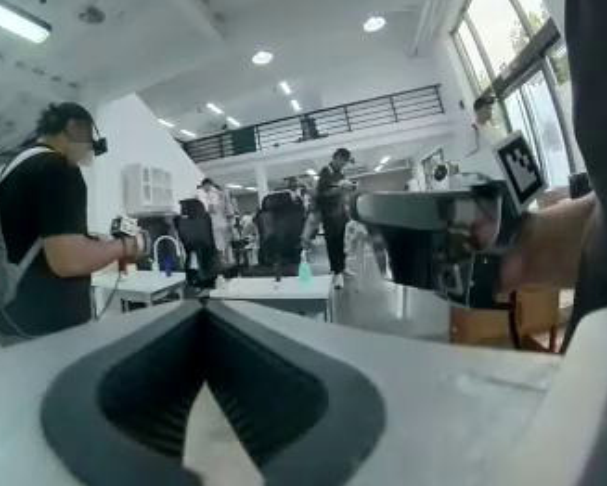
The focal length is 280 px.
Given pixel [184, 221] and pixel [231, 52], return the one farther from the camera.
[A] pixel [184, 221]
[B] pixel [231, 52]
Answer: A
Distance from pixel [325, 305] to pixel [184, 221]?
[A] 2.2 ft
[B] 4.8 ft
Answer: B
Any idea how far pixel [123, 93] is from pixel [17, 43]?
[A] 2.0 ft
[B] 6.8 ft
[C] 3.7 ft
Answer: C
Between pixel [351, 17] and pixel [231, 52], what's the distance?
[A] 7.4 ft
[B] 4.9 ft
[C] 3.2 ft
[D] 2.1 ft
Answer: C
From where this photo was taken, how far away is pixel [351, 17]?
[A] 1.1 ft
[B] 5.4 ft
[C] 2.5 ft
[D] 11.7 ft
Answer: B
